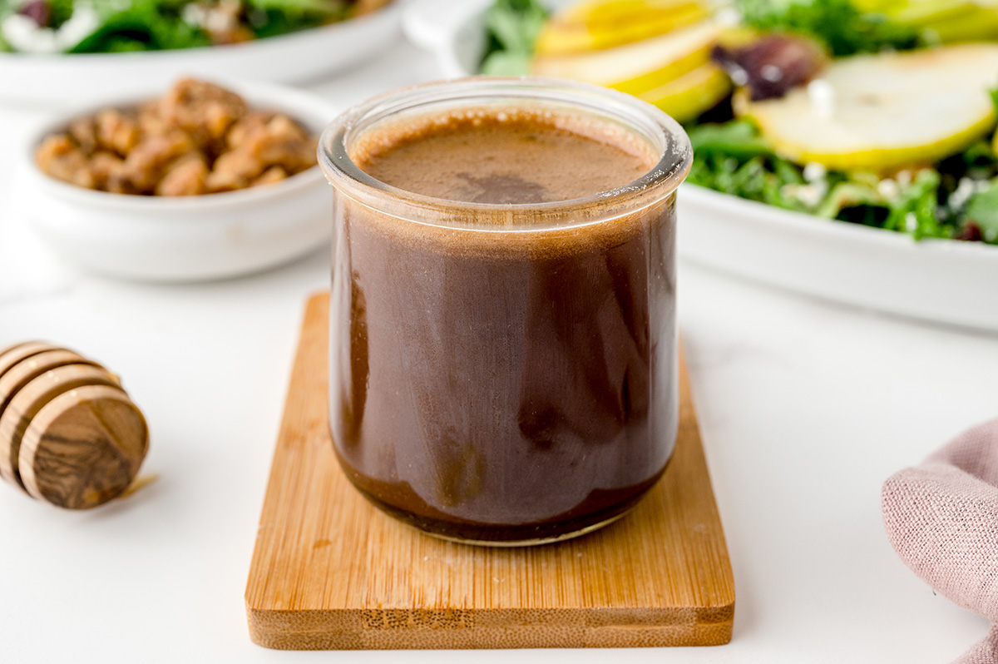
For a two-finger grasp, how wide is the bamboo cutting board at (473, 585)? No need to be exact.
~9 centimetres
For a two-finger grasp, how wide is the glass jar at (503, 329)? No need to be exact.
~7 centimetres
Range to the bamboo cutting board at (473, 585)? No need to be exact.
~30 centimetres
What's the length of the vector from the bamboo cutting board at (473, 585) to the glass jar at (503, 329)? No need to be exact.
~5 centimetres
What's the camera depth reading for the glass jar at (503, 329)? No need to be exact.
~28 centimetres
